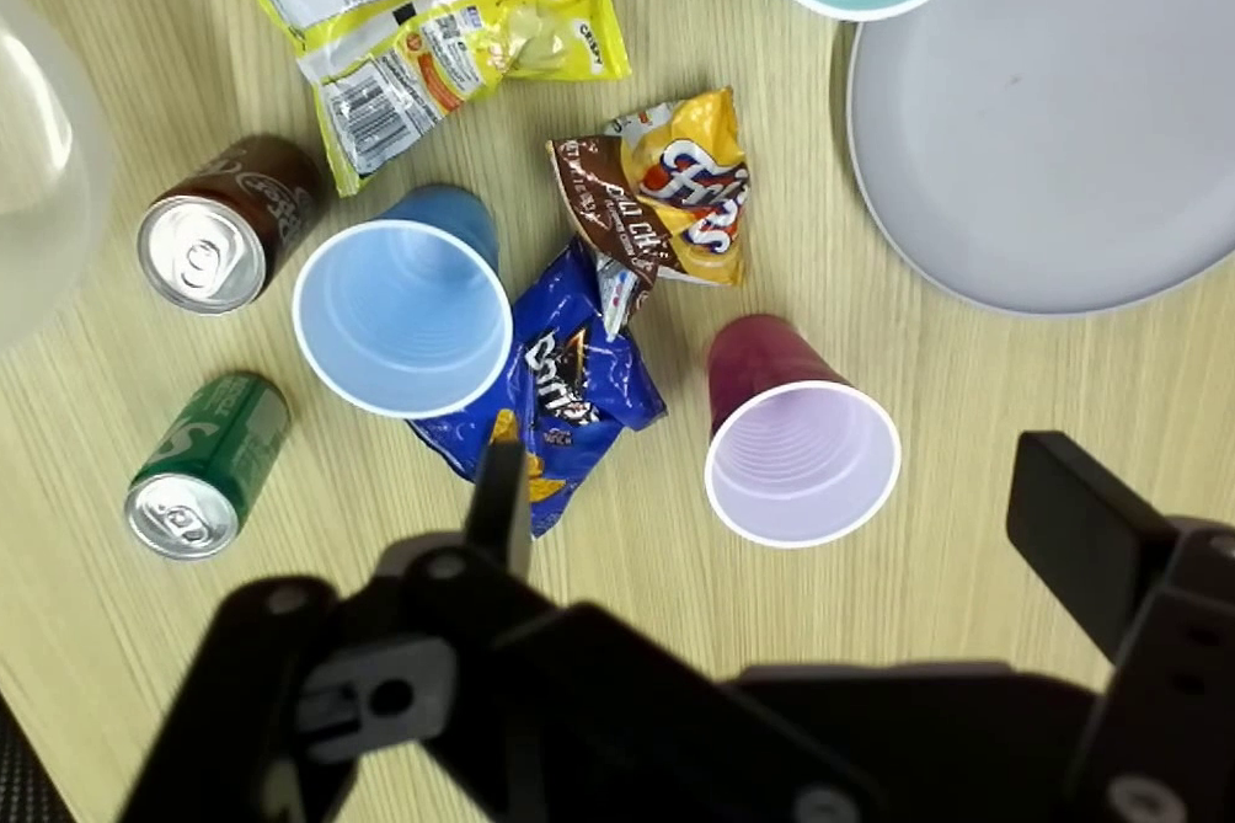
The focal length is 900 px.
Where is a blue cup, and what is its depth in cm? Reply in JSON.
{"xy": [402, 306], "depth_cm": 45.4}
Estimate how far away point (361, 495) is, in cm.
56.2
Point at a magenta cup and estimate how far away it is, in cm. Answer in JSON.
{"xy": [797, 442], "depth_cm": 49.7}
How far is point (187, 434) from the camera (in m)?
0.459
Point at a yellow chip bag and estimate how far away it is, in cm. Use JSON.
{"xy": [459, 54], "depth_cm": 41.2}
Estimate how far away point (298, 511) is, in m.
0.568
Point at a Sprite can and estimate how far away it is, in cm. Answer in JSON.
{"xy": [207, 465], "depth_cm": 44.0}
